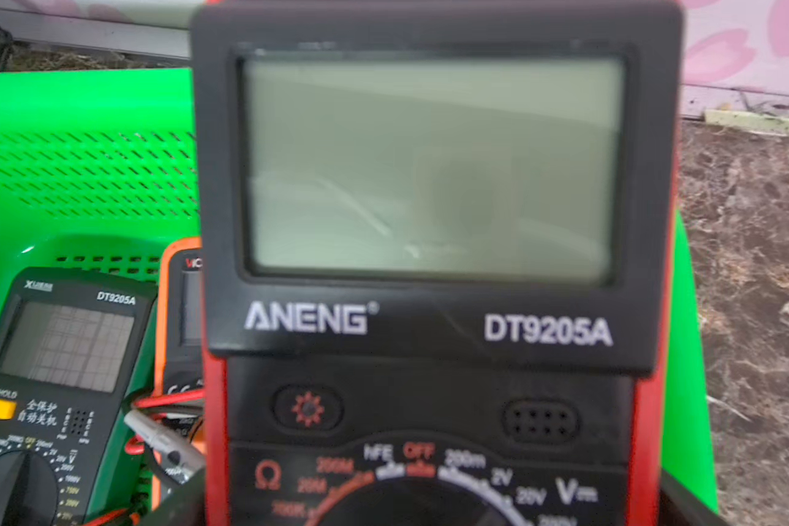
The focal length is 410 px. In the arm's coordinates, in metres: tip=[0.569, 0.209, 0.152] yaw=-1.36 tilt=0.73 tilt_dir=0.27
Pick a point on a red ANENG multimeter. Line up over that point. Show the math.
Red ANENG multimeter: at (437, 171)
Spot straight below the gripper: (430, 490)
Gap right in the image ≈ 0.003 m
Gap up in the image ≈ 0.053 m
Image right, in the arm's axes = (cos(yaw), sin(yaw)) = (cos(-1.36), sin(-1.36)) = (0.209, -0.978)
Image up, in the arm's axes = (-sin(yaw), cos(yaw)) = (0.978, 0.209)
Move = gap right × image right + gap up × image up = 0.003 × (0.209, -0.978) + 0.053 × (0.978, 0.209) = (0.052, 0.008) m
Target = tip + move = (0.569, 0.209) + (0.052, 0.008) = (0.621, 0.217) m
Length of the move = √(0.052² + 0.008²) = 0.053 m
Lined up to begin with (within 0.02 m)? 0.053 ≥ 0.02, so no
